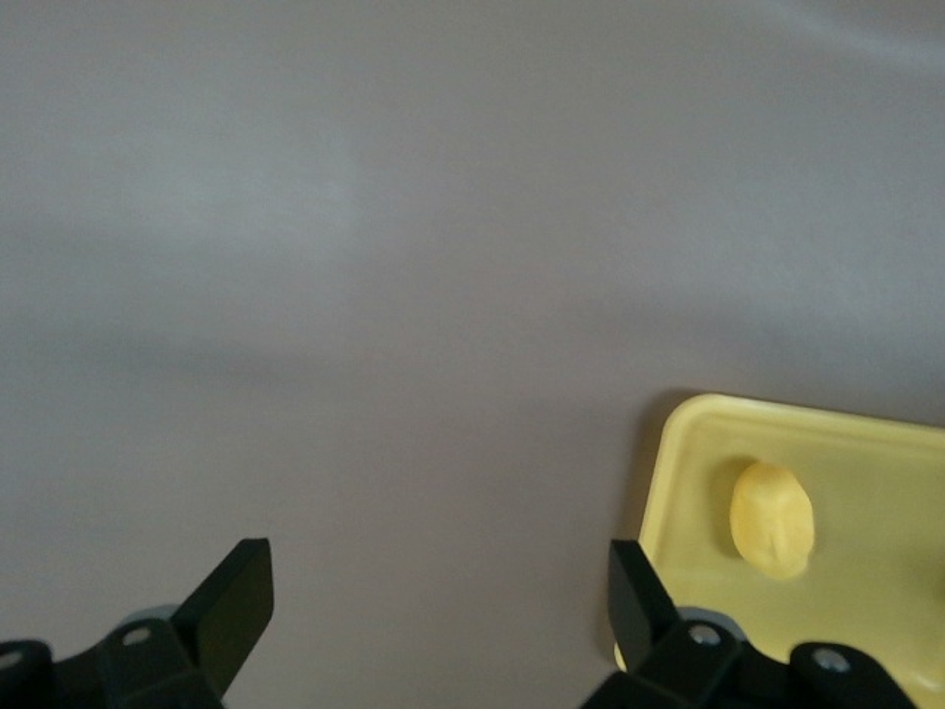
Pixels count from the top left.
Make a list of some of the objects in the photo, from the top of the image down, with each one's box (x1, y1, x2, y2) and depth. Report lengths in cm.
1. yellow tray: [641, 394, 945, 709]; 47.7 cm
2. yellow oval object: [729, 462, 815, 580]; 42.3 cm

